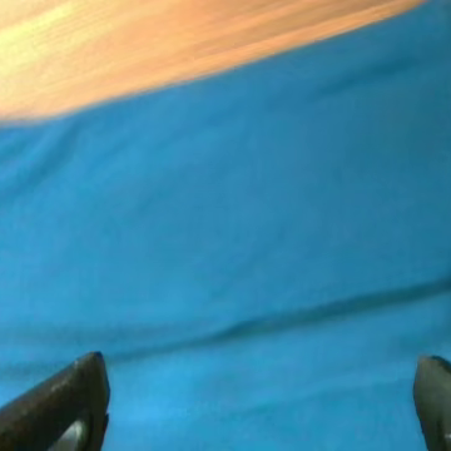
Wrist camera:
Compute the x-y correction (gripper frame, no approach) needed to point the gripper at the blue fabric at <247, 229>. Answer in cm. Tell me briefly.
It's 1.7 centimeters left and 4.5 centimeters down.
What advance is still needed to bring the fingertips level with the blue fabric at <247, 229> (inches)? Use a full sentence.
In the gripper's forward direction, the gap from the tips to the blue fabric at <247, 229> measures 6.8 inches.
